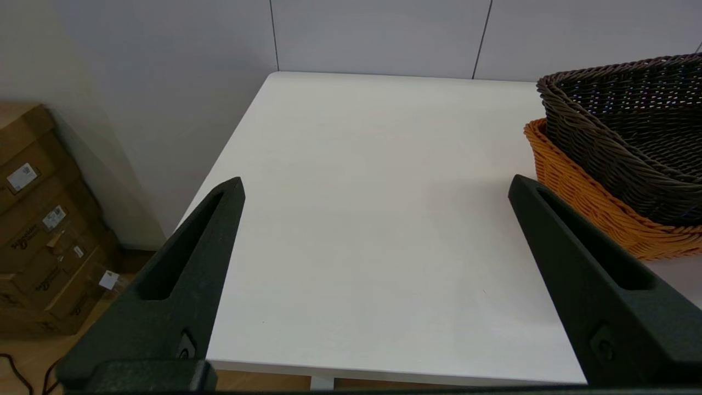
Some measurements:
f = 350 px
The vector from the dark basket at [630, 126] to point [569, 367] has a length of 14.9 inches.
From the look of it, the dark basket at [630, 126] is 19.3 inches from the camera.
The image puts point [293, 190] at a depth of 17.4 inches.
Depth comparison of point [590, 296] and point [200, 38]: the farther is point [200, 38].
